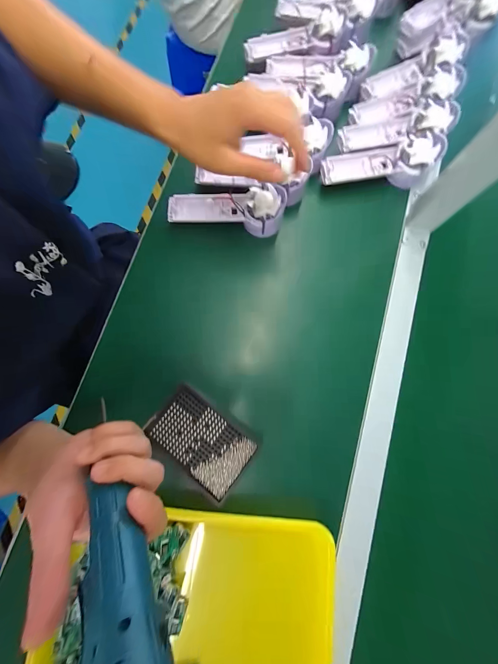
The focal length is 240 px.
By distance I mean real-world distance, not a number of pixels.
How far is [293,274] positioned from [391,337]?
0.234 meters

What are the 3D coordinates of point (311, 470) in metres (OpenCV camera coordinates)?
(0.104, 0.230, 0.398)

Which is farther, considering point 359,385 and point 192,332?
point 192,332

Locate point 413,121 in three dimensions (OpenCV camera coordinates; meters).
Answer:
(0.264, -0.338, 0.383)

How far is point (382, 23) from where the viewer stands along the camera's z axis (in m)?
0.456

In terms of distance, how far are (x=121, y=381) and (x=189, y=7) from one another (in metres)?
1.037

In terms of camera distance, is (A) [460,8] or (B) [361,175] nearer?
(B) [361,175]

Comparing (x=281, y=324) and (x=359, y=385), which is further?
(x=281, y=324)

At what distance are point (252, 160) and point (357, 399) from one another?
442 millimetres

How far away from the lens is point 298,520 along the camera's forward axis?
289 mm

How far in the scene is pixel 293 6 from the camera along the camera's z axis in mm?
431

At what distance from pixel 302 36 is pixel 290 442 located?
722mm

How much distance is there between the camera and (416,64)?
403 millimetres

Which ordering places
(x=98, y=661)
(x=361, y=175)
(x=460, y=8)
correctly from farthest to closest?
(x=460, y=8), (x=361, y=175), (x=98, y=661)

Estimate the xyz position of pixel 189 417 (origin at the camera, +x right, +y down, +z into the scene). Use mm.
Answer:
(-81, 116, 322)

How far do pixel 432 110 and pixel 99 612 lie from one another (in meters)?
0.658

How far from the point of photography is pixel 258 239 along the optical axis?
0.504 meters

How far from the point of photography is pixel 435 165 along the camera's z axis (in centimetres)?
35.5

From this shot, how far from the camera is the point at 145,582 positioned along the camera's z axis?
0.143 m

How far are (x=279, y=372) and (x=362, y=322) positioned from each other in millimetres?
210

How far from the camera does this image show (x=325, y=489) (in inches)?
14.56

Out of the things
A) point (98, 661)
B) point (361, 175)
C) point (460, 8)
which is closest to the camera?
point (98, 661)

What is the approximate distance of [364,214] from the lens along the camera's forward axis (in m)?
0.441
